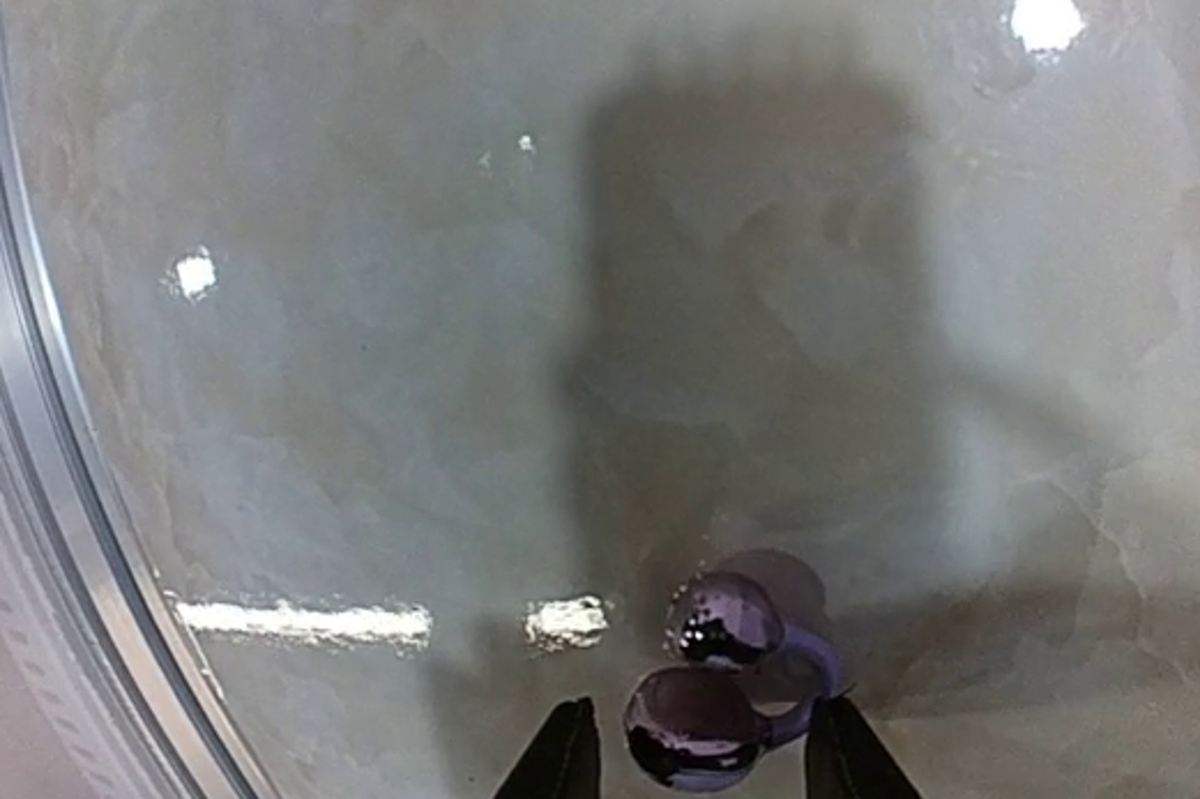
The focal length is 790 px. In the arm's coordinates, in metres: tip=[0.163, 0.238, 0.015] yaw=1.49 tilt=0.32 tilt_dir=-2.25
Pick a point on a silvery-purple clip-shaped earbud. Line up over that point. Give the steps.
Silvery-purple clip-shaped earbud: at (696, 731)
Where the gripper would land: (701, 735)
Offset right in the picture ≈ 0.002 m
Offset up in the picture ≈ 0.006 m
Picture right, in the arm's axes = (cos(yaw), sin(yaw)) = (cos(1.49), sin(1.49)) = (0.081, 0.997)
Picture up, in the arm's axes = (-sin(yaw), cos(yaw)) = (-0.997, 0.081)
Move = offset right · picture right + offset up · picture up = 0.002 · (0.081, 0.997) + 0.006 · (-0.997, 0.081) = (-0.006, 0.002) m
Goal = tip + move = (0.163, 0.238) + (-0.006, 0.002) = (0.157, 0.240) m
Length of the move = √((-0.006)² + 0.002²) = 0.006 m
Lined up already (within 0.02 m)? 0.006 < 0.02, so yes
